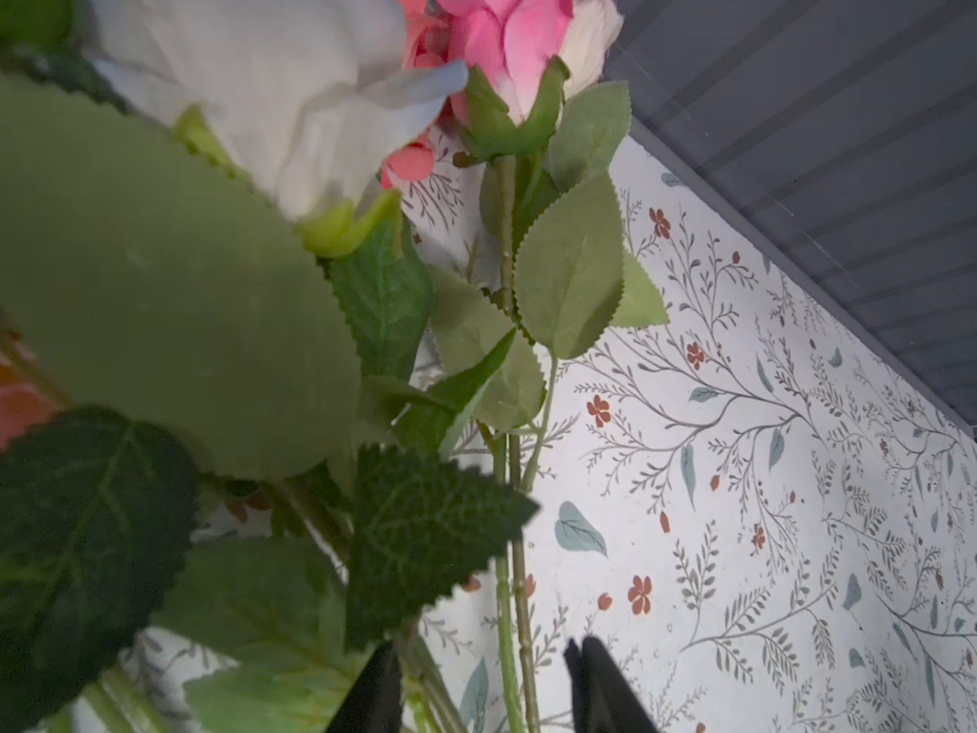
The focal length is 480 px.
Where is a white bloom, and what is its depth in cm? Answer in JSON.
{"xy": [281, 47], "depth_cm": 8.1}
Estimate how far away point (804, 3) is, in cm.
25.0
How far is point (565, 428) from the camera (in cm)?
21.3
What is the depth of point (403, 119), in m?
0.10
